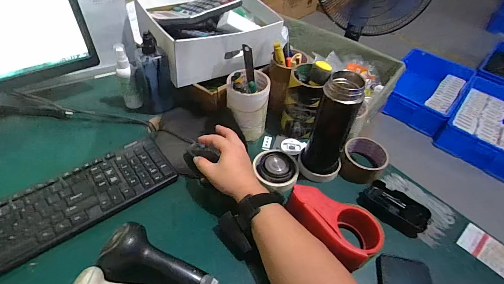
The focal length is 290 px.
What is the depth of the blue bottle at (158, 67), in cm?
61.7
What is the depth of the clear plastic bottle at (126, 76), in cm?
62.4
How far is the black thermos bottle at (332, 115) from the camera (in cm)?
50.0
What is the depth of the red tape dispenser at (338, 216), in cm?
46.6
